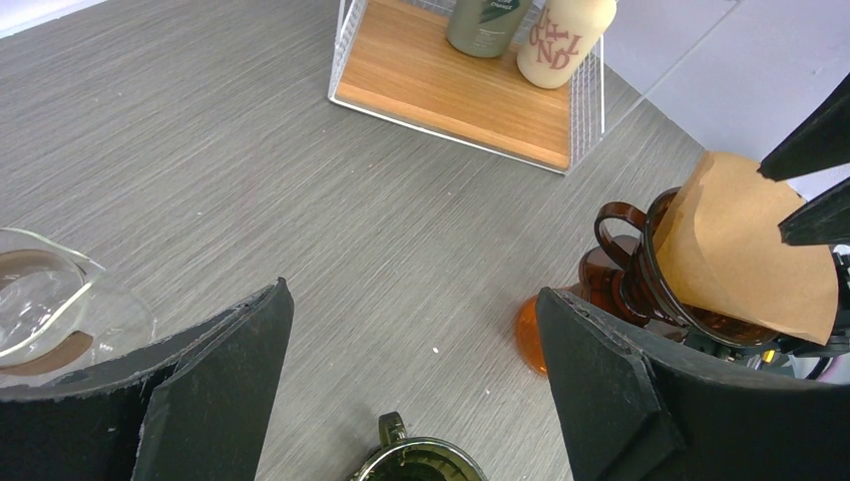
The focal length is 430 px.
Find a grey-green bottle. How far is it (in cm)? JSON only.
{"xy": [488, 22], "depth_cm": 51.5}
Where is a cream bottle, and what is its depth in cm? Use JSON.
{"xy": [566, 35], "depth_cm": 50.2}
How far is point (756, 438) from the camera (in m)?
0.055
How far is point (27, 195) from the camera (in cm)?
36.8
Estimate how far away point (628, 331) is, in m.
0.099
